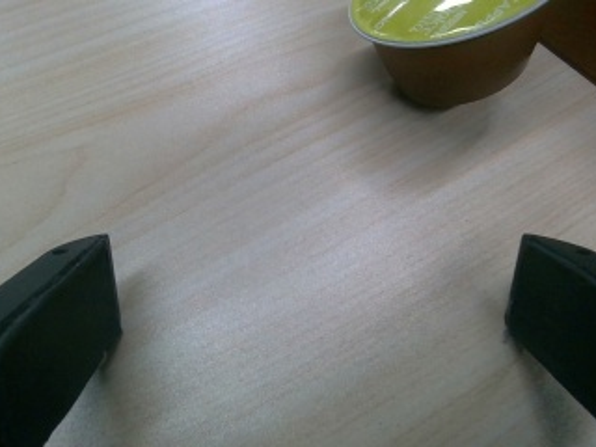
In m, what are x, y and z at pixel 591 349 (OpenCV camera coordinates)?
(0.048, 0.021, 0.069)

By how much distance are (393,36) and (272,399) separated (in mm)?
95

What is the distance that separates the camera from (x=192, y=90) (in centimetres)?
13.4

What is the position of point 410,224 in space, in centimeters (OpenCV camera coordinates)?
(3.2, 0.0, 11.7)

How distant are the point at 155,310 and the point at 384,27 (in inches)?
3.74

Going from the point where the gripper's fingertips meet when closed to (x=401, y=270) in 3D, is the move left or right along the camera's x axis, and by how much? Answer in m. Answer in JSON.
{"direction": "right", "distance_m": 0.026}

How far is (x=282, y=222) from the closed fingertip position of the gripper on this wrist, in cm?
1.0

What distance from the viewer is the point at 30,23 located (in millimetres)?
143

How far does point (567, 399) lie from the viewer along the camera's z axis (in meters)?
0.093

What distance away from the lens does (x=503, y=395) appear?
99 millimetres

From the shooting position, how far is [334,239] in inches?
4.50

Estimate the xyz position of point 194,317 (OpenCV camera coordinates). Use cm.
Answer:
(-2.7, 2.4, 10.3)

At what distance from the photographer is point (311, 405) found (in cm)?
9.6

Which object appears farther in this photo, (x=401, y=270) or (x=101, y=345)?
(x=401, y=270)

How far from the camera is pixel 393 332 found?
0.342ft

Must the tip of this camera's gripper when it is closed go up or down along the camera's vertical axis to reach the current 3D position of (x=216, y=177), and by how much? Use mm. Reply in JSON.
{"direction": "up", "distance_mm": 21}

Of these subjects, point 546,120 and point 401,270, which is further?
point 546,120

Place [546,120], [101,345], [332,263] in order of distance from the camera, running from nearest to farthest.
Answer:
1. [101,345]
2. [332,263]
3. [546,120]

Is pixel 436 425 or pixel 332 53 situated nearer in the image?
pixel 436 425

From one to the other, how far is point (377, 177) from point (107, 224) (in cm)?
8.0

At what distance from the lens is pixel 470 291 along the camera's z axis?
110mm

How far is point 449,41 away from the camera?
99mm

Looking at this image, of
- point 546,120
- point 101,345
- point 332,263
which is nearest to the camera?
point 101,345

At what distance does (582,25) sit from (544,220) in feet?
0.228

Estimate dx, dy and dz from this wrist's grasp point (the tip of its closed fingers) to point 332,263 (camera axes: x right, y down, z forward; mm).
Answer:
(8, 3, -3)
